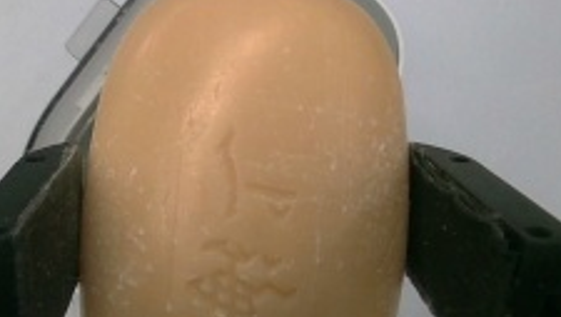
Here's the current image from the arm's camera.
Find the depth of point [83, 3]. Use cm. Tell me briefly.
Maybe 22.9 centimeters.
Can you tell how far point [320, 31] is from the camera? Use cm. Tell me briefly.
Estimated at 8.9 centimeters.
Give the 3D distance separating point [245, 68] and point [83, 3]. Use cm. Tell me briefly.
Looks like 17.5 centimeters.
